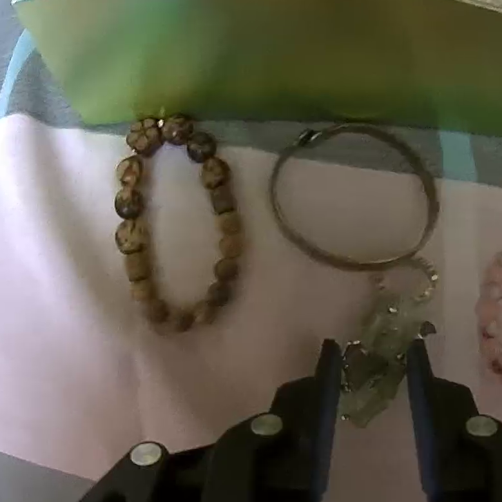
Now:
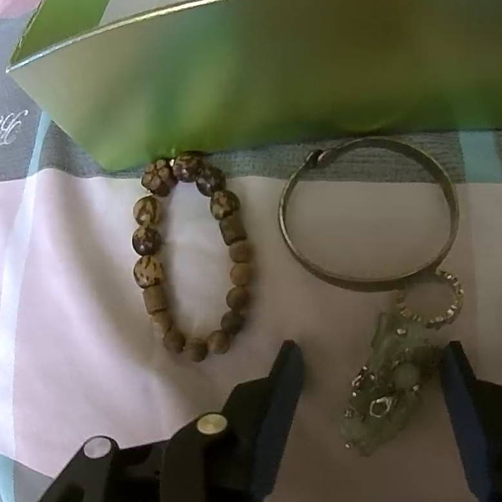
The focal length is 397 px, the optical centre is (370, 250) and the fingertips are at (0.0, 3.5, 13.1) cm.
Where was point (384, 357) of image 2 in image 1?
[375, 334]
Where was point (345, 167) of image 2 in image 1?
[333, 150]
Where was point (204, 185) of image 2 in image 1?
[196, 151]
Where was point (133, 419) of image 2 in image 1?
[107, 395]
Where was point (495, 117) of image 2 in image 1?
[471, 122]
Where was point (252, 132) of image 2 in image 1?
[245, 103]
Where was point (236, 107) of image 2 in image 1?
[231, 78]
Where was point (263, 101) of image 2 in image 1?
[260, 77]
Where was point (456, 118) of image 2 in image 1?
[438, 118]
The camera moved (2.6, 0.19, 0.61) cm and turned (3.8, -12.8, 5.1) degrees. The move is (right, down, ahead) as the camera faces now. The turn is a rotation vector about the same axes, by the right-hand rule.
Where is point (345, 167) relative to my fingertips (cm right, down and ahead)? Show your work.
Match in image 1: (333, 150)
Lens distortion: small
Corrected for the turn = (333, 150) rotated by (-3.8, 12.8, -5.1) degrees = (414, 177)
Shift in x = 414 - 345 = 69 px
Pixels from centre = 414 - 370 = 44 px
Depth = (focal length * move right - pixels from centre * move ahead) / shift = (397 * 2.6 - 44 * 0.61) / 69 = (1032.2 - 26.84) / 69 = 1005.36 / 69 = 14.6 cm
Right of the camera = (x - centre x) * depth / focal length = (345 - 370) * 14.6 / 397 = -0.9 cm
Down from the camera = (y - centre y) * depth / focal length = (167 - 250) * 14.6 / 397 = -3.1 cm
Offset = (right, down, depth) - fingertips = (-0.9, -3.1, 14.6) - (0.0, 3.5, 13.1) = (-0.9, -6.6, 1.5) cm
If I closed now, would that point be between the fingertips? no
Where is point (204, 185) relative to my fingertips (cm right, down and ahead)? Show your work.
Match in image 1: (196, 151)
Lens distortion: large, but it mostly cancels out here
Corrected for the turn = (196, 151) rotated by (-3.8, 12.8, -5.1) degrees = (289, 195)
Shift in x = 289 - 204 = 85 px
Pixels from centre = 289 - 370 = -81 px
Depth = (focal length * move right - pixels from centre * move ahead) / shift = (397 * 2.6 - (-81) * 0.61) / 85 = (1032.2 - (-49.41)) / 85 = 1081.61 / 85 = 12.7 cm
Right of the camera ~ -5.7 cm
Down from the camera ~ -2.3 cm
Offset = (right, down, depth) - fingertips = (-5.7, -2.3, 12.7) - (0.0, 3.5, 13.1) = (-5.7, -5.8, -0.4) cm
If I closed now, would that point be between the fingertips? no
